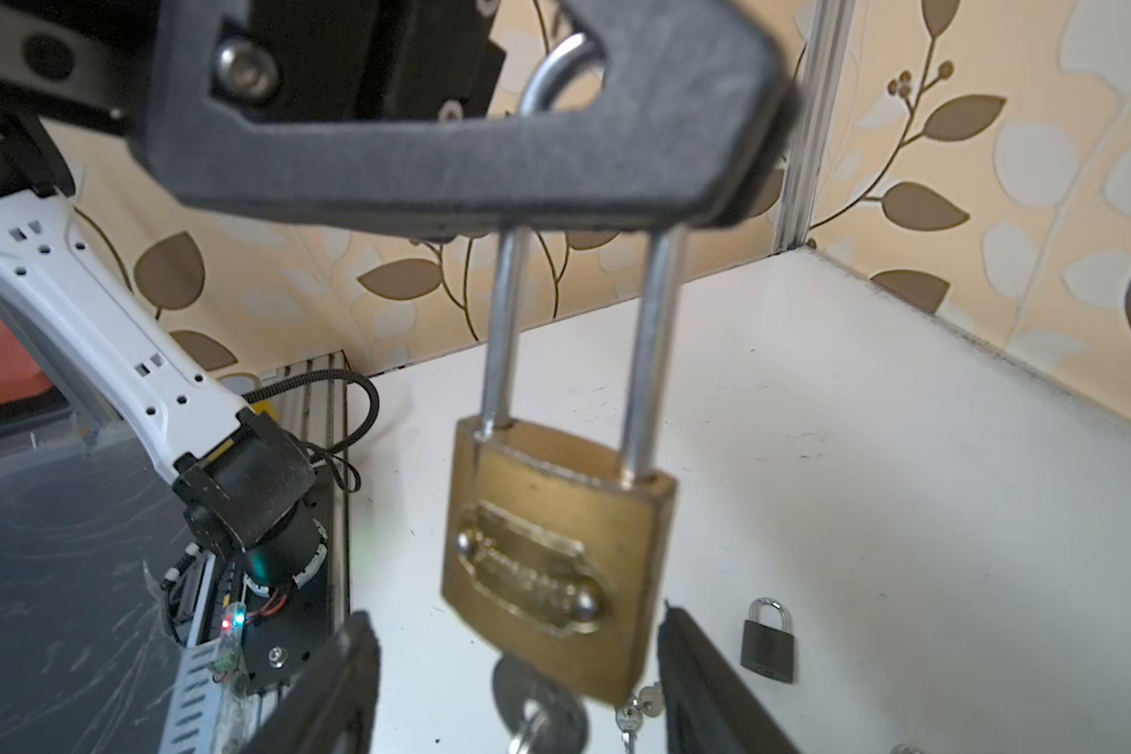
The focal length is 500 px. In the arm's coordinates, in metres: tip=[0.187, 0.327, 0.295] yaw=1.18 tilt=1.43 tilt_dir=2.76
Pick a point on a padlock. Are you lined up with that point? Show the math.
Padlock: pixel (551, 568)
Where the gripper would land if it went straight down: (513, 637)
Gap right in the picture ≈ 0.010 m
Gap up in the picture ≈ -0.013 m, after correcting for the viewing angle (in raw pixels, the point is above the landing spot)
Picture right, in the arm's axes = (cos(yaw), sin(yaw)) = (cos(1.18), sin(1.18)) = (0.381, 0.925)
Picture up, in the arm's axes = (-sin(yaw), cos(yaw)) = (-0.925, 0.381)
Move = gap right × picture right + gap up × picture up = 0.010 × (0.381, 0.925) + (-0.013) × (-0.925, 0.381) = (0.016, 0.004) m
New position = tip + move = (0.187, 0.327) + (0.016, 0.004) = (0.203, 0.331) m
Distance to move = √(0.016² + 0.004²) = 0.016 m
Lined up (within 0.02 m)? 0.016 < 0.02, so yes
